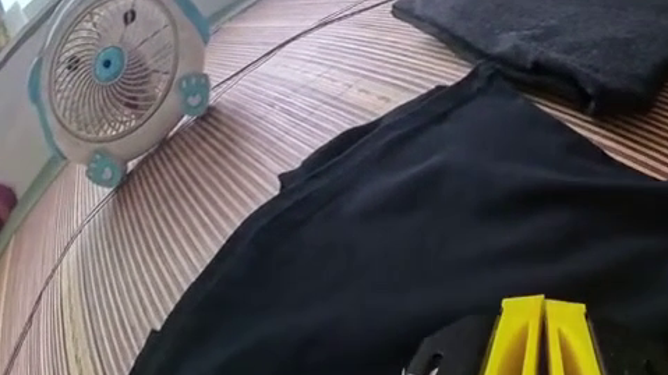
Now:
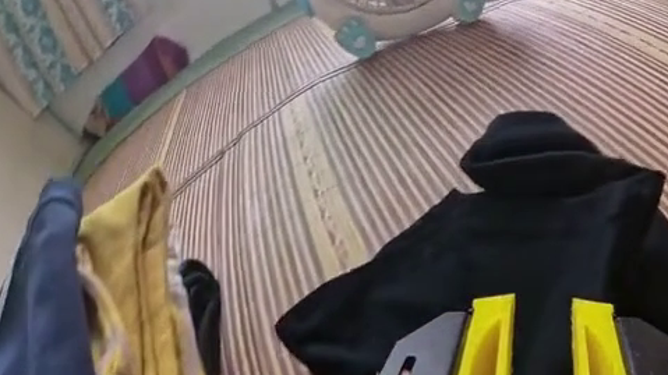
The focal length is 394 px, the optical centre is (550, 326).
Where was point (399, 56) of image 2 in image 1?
[145, 173]
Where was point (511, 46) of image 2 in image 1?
[225, 136]
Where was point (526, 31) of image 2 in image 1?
[243, 112]
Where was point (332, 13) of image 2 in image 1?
[80, 152]
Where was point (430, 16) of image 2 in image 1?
[162, 123]
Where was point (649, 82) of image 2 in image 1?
[331, 138]
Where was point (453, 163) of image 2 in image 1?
[157, 301]
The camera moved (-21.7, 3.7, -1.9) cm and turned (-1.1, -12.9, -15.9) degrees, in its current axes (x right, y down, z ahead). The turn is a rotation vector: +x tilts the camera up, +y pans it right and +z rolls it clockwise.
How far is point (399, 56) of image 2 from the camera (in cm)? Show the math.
Match in image 1: (145, 173)
Lens distortion: too large to triangulate
Depth by eye ~ 54.5 cm
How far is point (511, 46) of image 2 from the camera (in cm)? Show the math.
Match in image 1: (225, 136)
Lens distortion: too large to triangulate
Depth by eye ~ 51.2 cm
